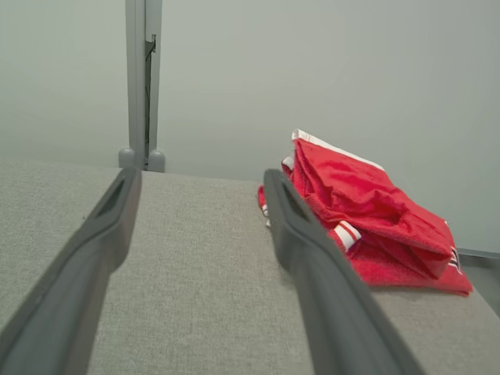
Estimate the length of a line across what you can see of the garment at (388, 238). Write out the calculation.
True size ≈ 22.2 cm
Edges: (292, 158), (457, 295)
Size in pixels = √((457 - 292)² + (295 - 158)²) = 214 px
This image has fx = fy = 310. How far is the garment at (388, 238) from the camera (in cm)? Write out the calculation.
Depth = focal length · true size / size in pixels = 310 · 22.2 / 214 = 32.2 cm
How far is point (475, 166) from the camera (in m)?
0.717
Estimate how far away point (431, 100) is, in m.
0.649
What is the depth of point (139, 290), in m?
0.270
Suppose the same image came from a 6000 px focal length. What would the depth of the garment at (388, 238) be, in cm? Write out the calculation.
Depth = focal length · true size / size in pixels = 6000 · 22.2 / 214 = 622.4 cm
